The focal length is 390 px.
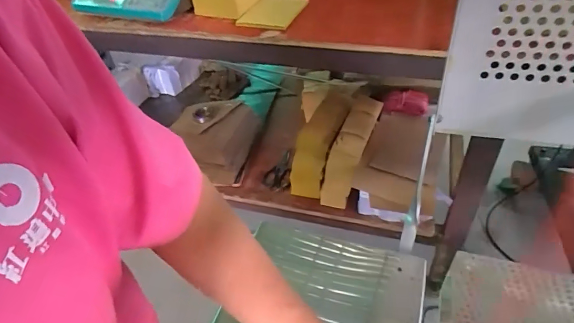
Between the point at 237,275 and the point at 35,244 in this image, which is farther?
the point at 237,275

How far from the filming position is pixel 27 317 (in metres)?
0.19

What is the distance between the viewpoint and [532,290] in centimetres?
84.0

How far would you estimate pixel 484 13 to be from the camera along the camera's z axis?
0.52 m

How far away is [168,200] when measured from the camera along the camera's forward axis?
31.3 cm

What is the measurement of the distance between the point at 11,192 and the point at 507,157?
62.51 inches

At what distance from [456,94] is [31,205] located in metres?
0.58

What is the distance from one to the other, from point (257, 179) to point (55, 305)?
3.324ft

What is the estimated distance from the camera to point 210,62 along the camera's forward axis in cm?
162.9

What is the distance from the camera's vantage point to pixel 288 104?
1.49m

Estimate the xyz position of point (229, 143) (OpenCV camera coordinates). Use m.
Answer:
(-0.193, -0.062, 1.318)

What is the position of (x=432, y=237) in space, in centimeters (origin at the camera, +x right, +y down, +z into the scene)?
(39.8, 20.8, 106.5)

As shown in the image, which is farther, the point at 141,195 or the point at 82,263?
the point at 141,195

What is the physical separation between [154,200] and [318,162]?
78.3cm

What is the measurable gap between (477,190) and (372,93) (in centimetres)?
44.0

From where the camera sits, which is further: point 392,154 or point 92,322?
point 392,154

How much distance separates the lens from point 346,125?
1.03 meters

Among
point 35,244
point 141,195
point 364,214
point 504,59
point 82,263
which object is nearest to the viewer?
point 35,244

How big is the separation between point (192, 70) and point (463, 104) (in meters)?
1.28

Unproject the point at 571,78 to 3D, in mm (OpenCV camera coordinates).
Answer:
(396, -115, 541)

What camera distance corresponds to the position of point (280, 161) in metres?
1.26

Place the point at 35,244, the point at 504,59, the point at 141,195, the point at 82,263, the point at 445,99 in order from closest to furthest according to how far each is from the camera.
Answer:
the point at 35,244 < the point at 82,263 < the point at 141,195 < the point at 504,59 < the point at 445,99

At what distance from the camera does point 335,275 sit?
1089 millimetres
